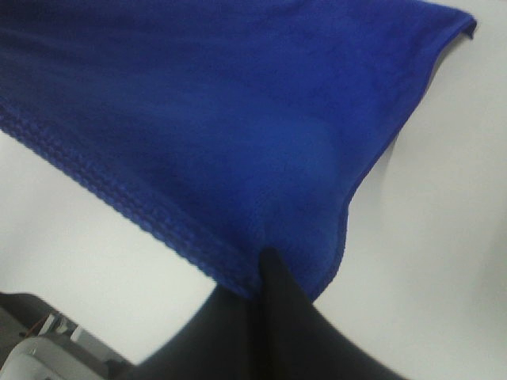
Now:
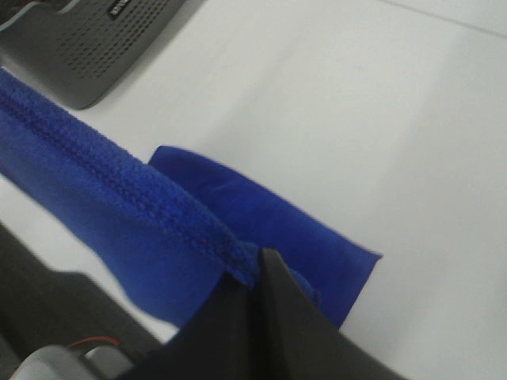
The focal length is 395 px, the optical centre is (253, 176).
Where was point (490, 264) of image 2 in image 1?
[461, 277]
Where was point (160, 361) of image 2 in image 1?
on the gripper
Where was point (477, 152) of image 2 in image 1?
[450, 146]
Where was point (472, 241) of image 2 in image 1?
[442, 253]
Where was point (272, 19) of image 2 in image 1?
out of view
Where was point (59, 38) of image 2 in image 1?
out of view
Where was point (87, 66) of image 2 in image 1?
out of view
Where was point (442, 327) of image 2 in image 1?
[408, 349]
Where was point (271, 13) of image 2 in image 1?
out of view
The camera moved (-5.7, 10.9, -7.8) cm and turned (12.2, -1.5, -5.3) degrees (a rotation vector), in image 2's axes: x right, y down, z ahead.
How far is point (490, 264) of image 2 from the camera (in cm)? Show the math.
In image 1: (461, 277)
Lens distortion: small
With the camera's turn undone = (461, 277) rotated by (-12.2, 1.5, 5.3) degrees = (478, 398)
Disparity in y = 398 - 264 = 134 px
Pixels from centre = 398 - 176 = 222 px
Depth = (focal length * move down - pixels from centre * move ahead) / disparity = (395 * 10.9 - 222 * (-7.8)) / 134 = (4305.5 - (-1731.6)) / 134 = 6037.1 / 134 = 45.1 cm
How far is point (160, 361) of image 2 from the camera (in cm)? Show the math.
In image 1: it moves with the camera, so can't triangulate
Estimated depth ≈ 6.5 cm
